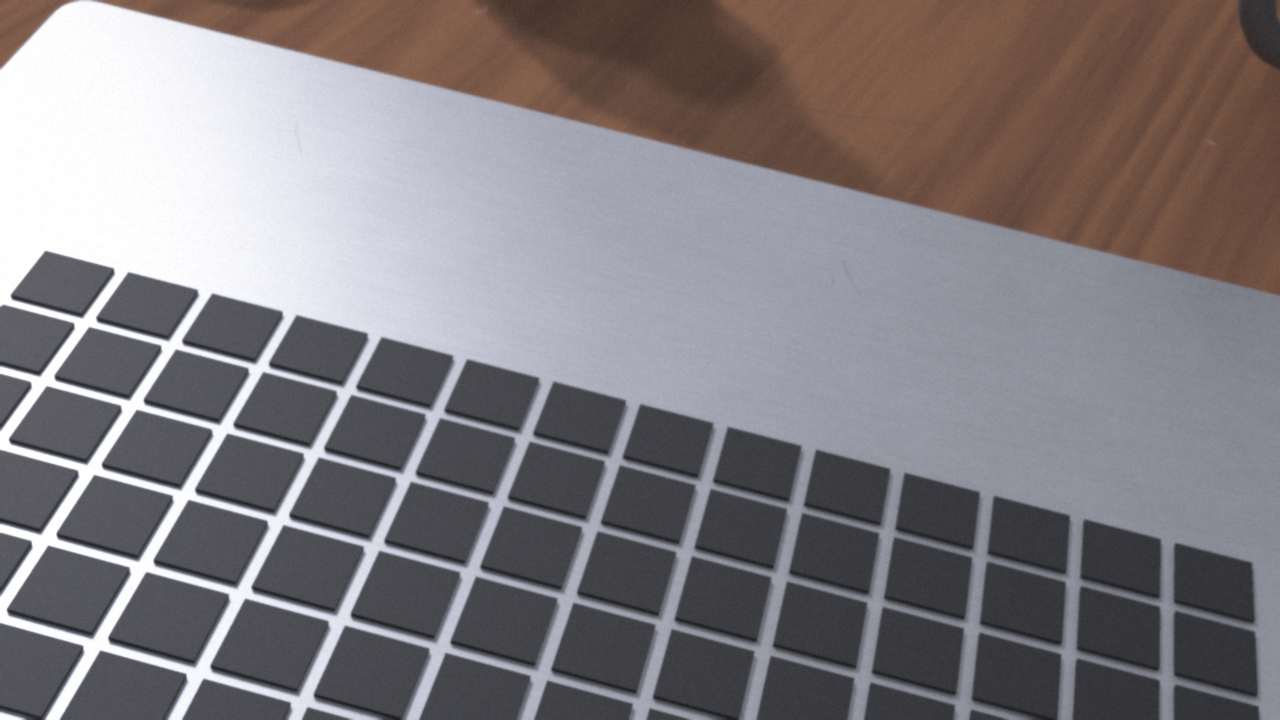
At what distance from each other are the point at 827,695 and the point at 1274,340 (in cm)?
16.5

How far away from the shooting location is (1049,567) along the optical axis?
362mm

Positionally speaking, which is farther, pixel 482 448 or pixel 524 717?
pixel 482 448

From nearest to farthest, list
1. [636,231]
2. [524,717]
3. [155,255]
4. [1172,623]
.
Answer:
[524,717], [1172,623], [155,255], [636,231]

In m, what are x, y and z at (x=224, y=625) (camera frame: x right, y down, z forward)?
(-0.075, 0.048, 0.324)

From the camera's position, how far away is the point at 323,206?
41.6cm

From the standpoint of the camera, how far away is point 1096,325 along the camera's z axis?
0.423 meters

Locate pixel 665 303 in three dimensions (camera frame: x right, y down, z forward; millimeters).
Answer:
(6, -13, 407)

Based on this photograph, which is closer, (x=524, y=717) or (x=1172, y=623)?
(x=524, y=717)

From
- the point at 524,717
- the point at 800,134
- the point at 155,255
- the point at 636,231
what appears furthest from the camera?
the point at 800,134

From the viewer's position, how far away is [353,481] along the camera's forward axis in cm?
35.3

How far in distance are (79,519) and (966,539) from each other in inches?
6.79

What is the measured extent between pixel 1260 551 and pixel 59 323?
9.97 inches

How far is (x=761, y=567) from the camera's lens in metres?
0.352

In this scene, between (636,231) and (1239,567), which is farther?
(636,231)

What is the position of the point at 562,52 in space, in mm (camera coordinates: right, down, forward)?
(-21, -85, 499)

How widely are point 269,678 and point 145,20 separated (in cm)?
21.2

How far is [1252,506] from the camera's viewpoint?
38.5 centimetres

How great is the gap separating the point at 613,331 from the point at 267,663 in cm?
11.6

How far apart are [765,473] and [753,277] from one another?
64mm

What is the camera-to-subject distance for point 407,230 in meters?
0.413

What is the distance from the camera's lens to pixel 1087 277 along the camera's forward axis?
436 millimetres

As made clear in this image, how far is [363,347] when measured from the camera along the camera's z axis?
0.383m
